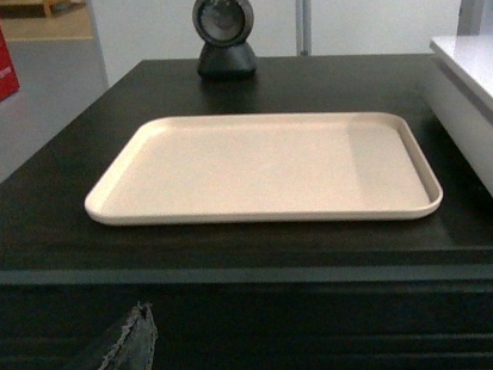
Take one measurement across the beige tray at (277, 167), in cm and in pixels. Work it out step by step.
Physical span ≈ 30.3 cm
Endpoints: (107, 171), (428, 164)
Apparent span = √((428 − 107)² + (171 − 164)²) = 321 px
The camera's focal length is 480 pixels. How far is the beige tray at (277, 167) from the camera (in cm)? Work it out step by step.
Distance from the camera = focal length × physical span ÷ apparent span = 480 × 30.3 ÷ 321 = 45.3 cm
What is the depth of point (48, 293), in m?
0.387
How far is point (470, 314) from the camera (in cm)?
37.8
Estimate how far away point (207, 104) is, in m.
0.653
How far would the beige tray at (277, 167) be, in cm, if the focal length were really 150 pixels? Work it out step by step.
Distance from the camera = focal length × physical span ÷ apparent span = 150 × 30.3 ÷ 321 = 14.2 cm
